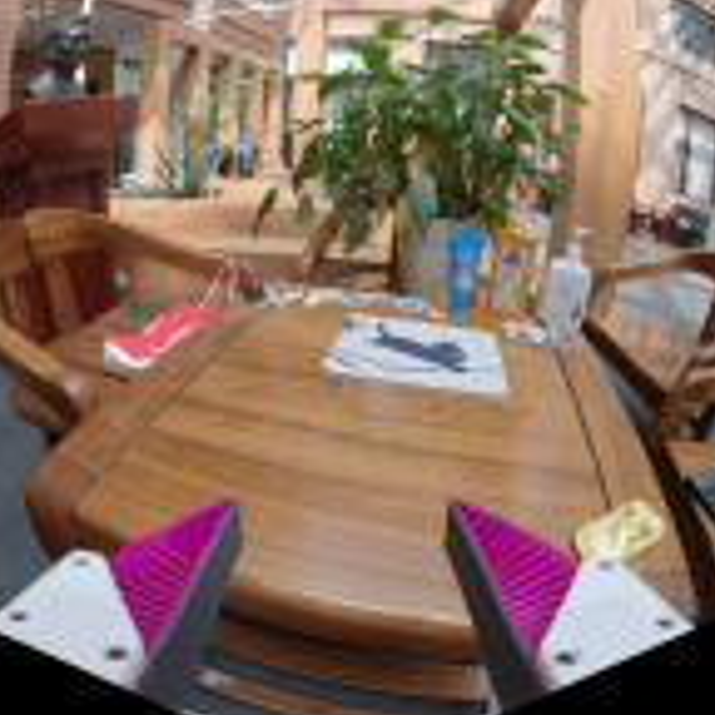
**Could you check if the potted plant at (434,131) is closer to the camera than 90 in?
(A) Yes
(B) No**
A

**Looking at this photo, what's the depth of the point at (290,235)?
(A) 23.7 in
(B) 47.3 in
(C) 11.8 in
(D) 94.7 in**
D

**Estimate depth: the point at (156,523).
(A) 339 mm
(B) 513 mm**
A

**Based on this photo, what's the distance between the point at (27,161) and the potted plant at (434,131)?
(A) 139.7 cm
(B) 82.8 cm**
A

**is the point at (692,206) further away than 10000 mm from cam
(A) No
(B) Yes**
A

